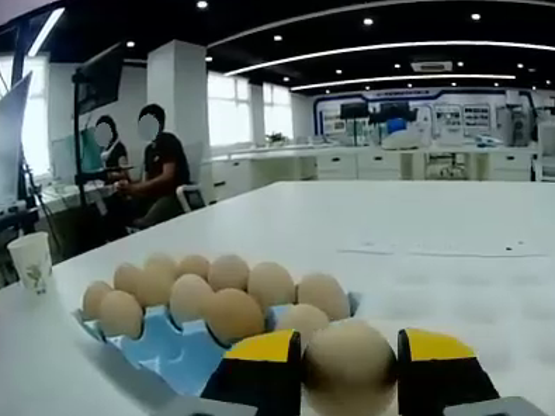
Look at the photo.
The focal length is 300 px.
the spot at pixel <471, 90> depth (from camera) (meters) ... 4.5
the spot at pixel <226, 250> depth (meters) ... 0.5
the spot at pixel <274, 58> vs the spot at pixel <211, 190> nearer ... spot at pixel <211, 190>
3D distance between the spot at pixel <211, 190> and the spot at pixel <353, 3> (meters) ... 3.1
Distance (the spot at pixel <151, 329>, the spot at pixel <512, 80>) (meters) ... 6.5
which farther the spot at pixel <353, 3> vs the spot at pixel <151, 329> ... spot at pixel <353, 3>
